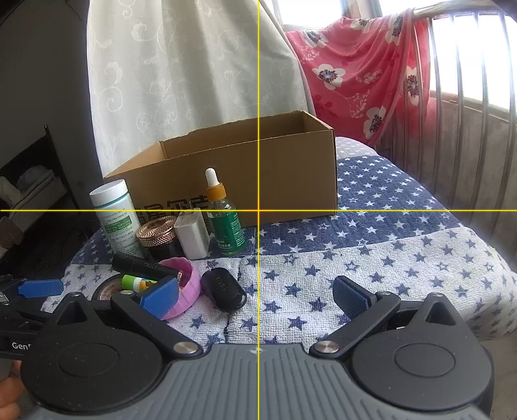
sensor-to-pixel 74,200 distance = 1856 millimeters
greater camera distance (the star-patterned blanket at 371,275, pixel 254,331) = The star-patterned blanket at 371,275
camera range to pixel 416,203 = 276 millimeters
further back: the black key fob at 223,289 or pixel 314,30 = Pixel 314,30
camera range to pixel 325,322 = 172 millimeters
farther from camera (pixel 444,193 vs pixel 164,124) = Pixel 444,193
